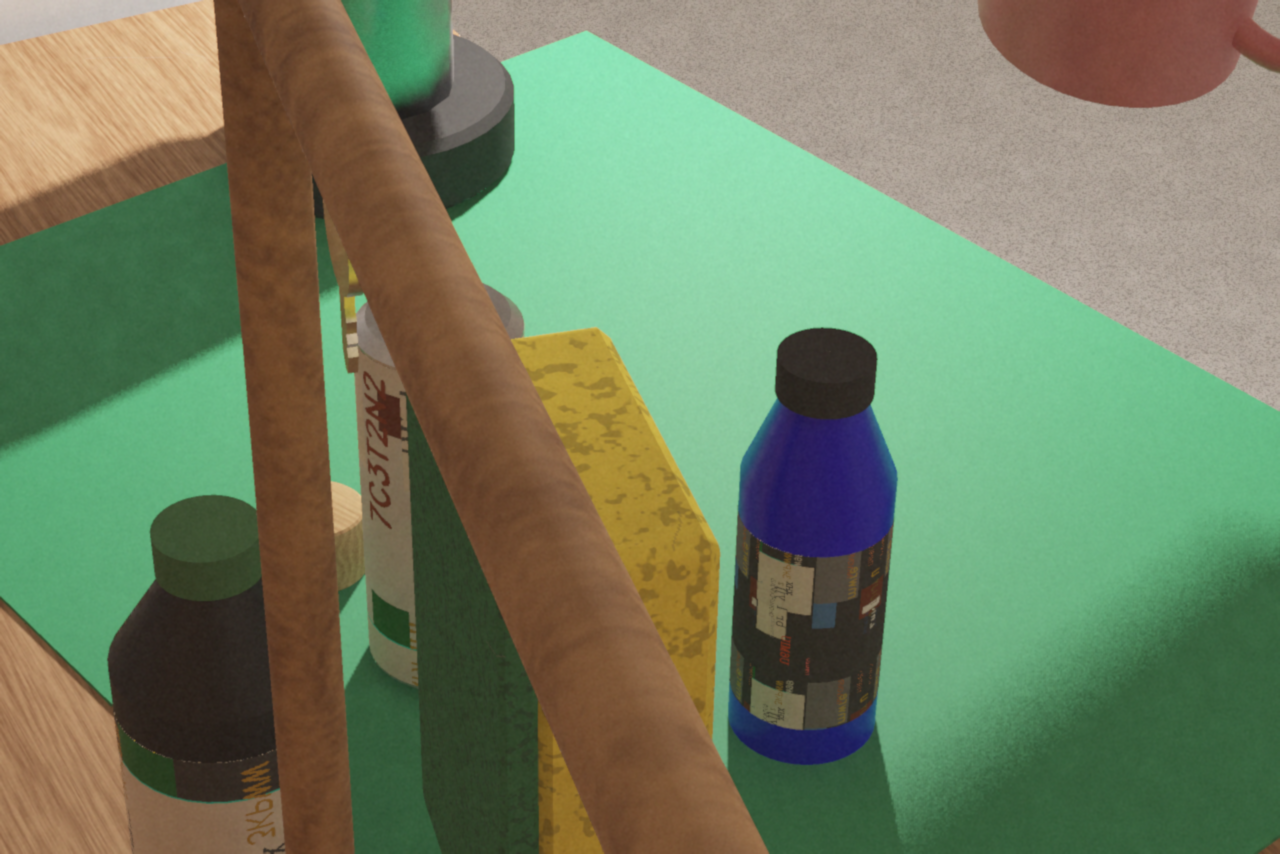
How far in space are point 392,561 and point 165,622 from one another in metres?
0.137

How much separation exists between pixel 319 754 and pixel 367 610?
0.821 feet

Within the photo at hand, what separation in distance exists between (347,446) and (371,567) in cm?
13.8

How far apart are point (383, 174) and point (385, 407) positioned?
392 millimetres

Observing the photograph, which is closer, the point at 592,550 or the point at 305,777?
the point at 592,550

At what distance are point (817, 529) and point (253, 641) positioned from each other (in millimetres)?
177

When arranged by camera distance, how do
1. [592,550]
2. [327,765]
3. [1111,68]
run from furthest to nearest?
[1111,68], [327,765], [592,550]

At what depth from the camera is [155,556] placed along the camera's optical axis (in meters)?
0.687

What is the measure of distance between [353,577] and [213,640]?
205 millimetres

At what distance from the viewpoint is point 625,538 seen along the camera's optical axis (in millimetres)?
371

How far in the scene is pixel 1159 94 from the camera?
0.791 m

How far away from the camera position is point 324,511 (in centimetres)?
56.8

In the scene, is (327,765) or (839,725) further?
(839,725)

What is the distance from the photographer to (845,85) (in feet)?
8.810

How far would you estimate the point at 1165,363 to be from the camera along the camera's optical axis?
102.0cm

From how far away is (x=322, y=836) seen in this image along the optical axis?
620 millimetres

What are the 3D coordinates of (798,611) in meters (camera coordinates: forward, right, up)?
(0.790, 0.049, -0.057)

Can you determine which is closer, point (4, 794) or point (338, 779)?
point (338, 779)

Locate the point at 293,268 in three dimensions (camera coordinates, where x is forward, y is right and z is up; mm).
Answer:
(529, -71, 33)

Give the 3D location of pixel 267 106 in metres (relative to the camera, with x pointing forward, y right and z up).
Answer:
(0.506, -0.073, 0.063)

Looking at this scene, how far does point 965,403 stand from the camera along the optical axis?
99.4 cm

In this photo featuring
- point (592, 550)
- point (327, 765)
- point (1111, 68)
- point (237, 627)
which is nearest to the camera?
point (592, 550)

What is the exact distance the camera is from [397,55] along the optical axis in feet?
3.549
